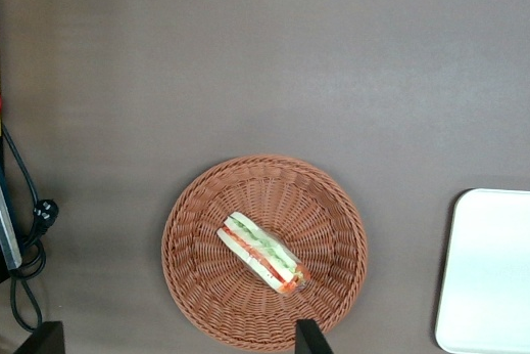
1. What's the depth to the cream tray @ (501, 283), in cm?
Approximately 60.9 centimetres
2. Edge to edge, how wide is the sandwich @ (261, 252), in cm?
Approximately 5.2 centimetres
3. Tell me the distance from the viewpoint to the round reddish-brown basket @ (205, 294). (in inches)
Approximately 24.4 inches
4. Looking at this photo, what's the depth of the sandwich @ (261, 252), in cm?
Approximately 54.2 centimetres
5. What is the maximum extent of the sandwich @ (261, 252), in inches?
Approximately 5.6 inches
